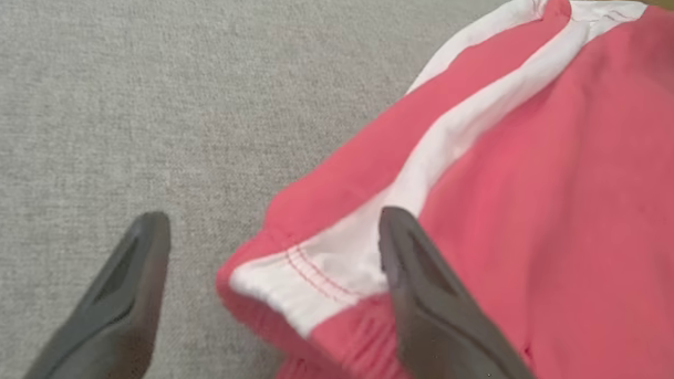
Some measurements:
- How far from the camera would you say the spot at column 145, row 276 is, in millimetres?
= 84
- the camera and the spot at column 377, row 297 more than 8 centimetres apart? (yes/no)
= yes
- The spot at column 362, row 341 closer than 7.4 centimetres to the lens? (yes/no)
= no
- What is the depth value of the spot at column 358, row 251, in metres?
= 0.119
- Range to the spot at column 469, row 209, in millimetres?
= 148
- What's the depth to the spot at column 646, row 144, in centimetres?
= 22.8
